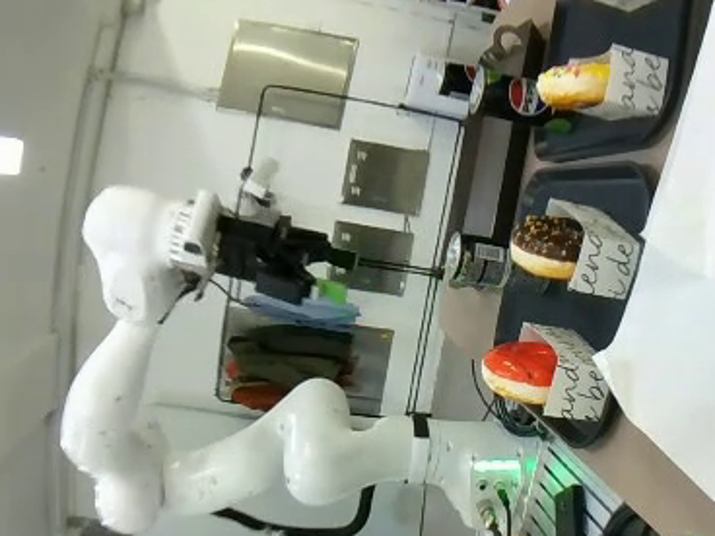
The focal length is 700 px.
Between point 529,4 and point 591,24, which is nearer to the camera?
point 591,24

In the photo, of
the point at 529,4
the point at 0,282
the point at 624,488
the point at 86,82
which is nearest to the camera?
the point at 624,488

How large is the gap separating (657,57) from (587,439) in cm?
35.5

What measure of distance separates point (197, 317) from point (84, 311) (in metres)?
0.728

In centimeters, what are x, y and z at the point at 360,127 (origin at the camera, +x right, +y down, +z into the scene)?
(0.4, -80.7, 398.2)

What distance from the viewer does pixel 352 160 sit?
3995mm

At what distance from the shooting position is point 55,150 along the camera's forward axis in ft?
12.065

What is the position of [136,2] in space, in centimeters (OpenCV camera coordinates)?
(-135.6, -161.0, 392.8)

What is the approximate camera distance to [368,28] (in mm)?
3944

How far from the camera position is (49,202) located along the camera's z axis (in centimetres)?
367.6

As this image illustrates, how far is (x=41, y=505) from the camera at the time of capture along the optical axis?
12.386 feet

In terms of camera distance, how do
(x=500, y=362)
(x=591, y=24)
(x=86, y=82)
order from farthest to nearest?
1. (x=86, y=82)
2. (x=591, y=24)
3. (x=500, y=362)

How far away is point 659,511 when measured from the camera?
465 mm

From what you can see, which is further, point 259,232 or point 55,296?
point 55,296

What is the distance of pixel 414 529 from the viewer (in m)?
3.980

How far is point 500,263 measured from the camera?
3.096ft

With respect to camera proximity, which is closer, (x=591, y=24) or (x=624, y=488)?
(x=624, y=488)

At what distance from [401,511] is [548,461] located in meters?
3.175

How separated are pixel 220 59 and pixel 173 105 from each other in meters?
0.380

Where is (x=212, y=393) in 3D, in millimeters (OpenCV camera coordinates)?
(-890, 739, 4173)

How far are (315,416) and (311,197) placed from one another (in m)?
3.020

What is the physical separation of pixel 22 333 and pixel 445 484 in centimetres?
310.1

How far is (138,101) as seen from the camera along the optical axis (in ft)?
13.158
